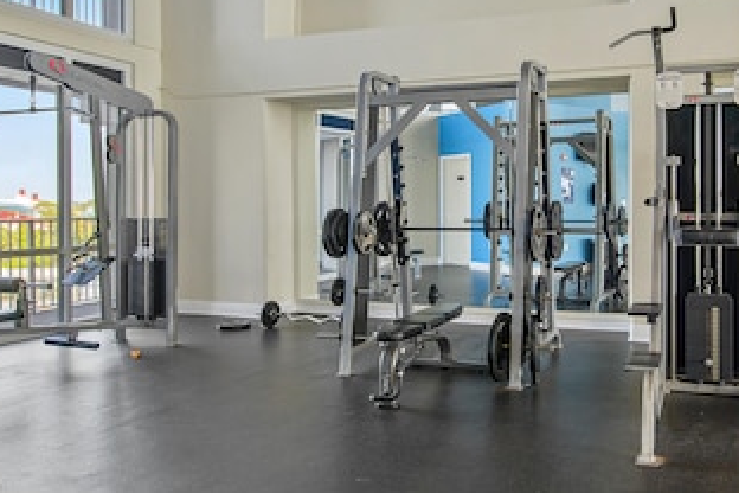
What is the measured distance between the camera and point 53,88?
6.80 m

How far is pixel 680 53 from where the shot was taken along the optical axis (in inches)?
202

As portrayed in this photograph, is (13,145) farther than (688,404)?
Yes

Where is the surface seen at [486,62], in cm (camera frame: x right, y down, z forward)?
(107, -165, 603)

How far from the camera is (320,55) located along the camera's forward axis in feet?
22.4

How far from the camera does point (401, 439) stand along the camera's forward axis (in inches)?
134

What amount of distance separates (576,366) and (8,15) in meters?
5.39

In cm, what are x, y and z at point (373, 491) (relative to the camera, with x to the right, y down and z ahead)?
(4, 96, 282)

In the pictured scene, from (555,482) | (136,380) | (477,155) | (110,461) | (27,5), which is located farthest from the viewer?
(477,155)

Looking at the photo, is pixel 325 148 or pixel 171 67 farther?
pixel 325 148

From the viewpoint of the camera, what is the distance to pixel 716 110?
357 cm

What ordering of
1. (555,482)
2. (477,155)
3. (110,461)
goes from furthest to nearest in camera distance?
(477,155), (110,461), (555,482)

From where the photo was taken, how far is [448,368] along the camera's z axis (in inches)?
185

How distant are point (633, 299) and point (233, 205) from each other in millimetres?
4147

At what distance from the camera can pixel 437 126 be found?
11883 mm

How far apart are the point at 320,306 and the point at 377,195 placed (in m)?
2.35

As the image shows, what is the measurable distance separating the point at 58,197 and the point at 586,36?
489cm

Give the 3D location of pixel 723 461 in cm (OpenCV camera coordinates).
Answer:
(156, 95, 285)

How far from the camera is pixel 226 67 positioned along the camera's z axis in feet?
24.3

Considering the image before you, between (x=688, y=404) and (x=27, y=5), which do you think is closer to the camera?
(x=688, y=404)

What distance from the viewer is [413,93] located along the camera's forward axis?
459 cm

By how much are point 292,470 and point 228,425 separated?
2.65ft

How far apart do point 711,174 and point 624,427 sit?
1.49 metres
